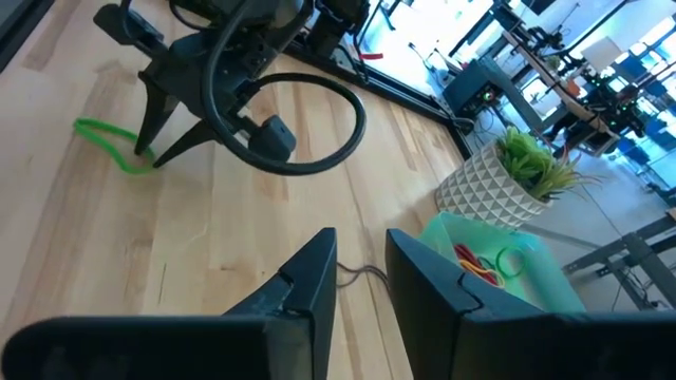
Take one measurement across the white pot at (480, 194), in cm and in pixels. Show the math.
Physical size ≈ 11.6 cm
Edges: (459, 169), (513, 227)
Apparent size = sqrt((513 - 459)^2 + (227 - 169)^2) = 79 px
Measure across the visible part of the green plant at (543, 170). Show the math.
Physical size ≈ 6.5 cm
Edges: (532, 196), (551, 154)
Apparent size = sqrt((551 - 532)^2 + (196 - 154)^2) = 46 px
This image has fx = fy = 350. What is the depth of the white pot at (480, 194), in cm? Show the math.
Distance = focal length * physical size / apparent size = 350 * 11.6 / 79 = 51.4 cm
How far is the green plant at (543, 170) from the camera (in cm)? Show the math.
Distance = focal length * physical size / apparent size = 350 * 6.5 / 46 = 49.5 cm
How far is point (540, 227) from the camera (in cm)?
293.0
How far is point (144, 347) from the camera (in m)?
0.036
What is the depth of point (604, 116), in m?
3.400
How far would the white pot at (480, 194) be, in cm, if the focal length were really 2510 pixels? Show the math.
Distance = focal length * physical size / apparent size = 2510 * 11.6 / 79 = 368.6 cm
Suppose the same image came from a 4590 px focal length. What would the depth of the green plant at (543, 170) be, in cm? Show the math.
Distance = focal length * physical size / apparent size = 4590 * 6.5 / 46 = 648.6 cm
